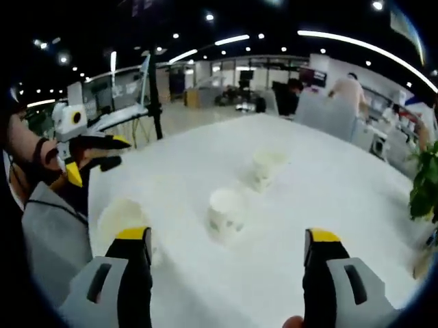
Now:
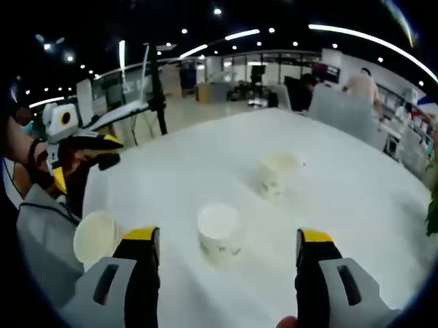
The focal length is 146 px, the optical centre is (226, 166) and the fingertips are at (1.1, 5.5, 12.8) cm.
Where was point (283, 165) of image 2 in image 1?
[274, 160]
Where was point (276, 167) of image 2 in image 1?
[267, 161]
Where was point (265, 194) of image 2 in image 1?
[257, 186]
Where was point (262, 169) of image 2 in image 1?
[254, 165]
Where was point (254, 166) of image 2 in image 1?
[247, 163]
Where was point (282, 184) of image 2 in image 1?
[273, 178]
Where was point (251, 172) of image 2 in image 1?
[244, 169]
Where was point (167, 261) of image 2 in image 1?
[174, 246]
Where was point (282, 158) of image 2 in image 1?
[272, 154]
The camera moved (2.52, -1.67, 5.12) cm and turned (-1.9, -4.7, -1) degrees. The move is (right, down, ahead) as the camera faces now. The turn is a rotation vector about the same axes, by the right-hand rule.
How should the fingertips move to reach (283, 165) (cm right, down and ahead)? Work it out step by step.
Match in image 1: (274, 160)
Lens distortion: small
Without the rotation = (274, 160) rotated by (1.9, 4.7, 1) degrees = (288, 156)
Parallax in y = 156 − 165 = -9 px, too small to triangulate
Estimated depth ≈ 24.0 cm
Right of the camera ≈ 10.0 cm
Down from the camera ≈ -0.3 cm
Offset = (right, down, depth) − fingertips = (10.0, -0.3, 24.0) − (1.1, 5.5, 12.8) = (8.9, -5.8, 11.2) cm
Between the fingers? no
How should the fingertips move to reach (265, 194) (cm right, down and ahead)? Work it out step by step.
Match in image 1: (257, 186)
Lens distortion: small
Without the rotation = (257, 186) rotated by (1.9, 4.7, 1) degrees = (269, 182)
Parallax in y = 182 − 194 = -12 px
Pixels from centre = 182 − 166 = 16 px
Depth = (focal length × move down − pixels from centre × move ahead) / parallax = (146 × (-1.67) − 16 × 5.12) / (-12) = (-243.82 − 81.92) / (-12) = -325.74 / (-12) = 27.1 cm
Right of the camera ≈ 7.5 cm
Down from the camera ≈ 5.4 cm
Offset = (right, down, depth) − fingertips = (7.5, 5.4, 27.1) − (1.1, 5.5, 12.8) = (6.4, -0.1, 14.3) cm
Between the fingers? no
